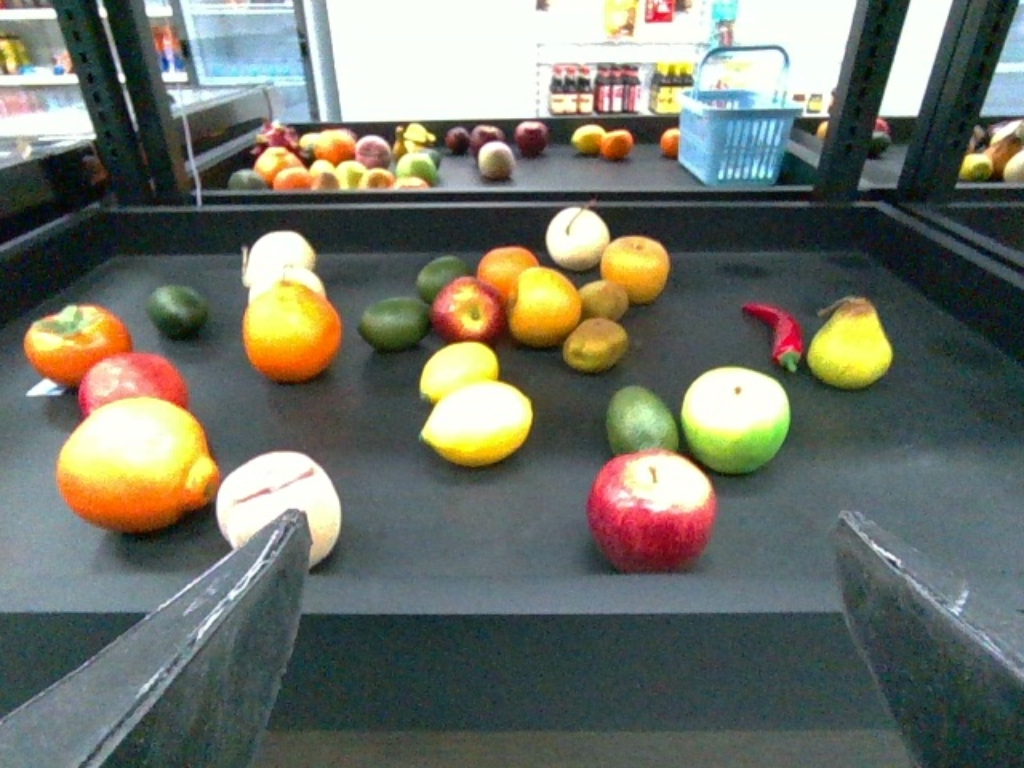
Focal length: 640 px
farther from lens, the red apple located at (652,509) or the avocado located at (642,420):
The avocado
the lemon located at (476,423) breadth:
3.2 inches
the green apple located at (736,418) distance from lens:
19.6 inches
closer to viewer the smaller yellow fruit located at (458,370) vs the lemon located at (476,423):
The lemon
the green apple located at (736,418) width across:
3.4 inches
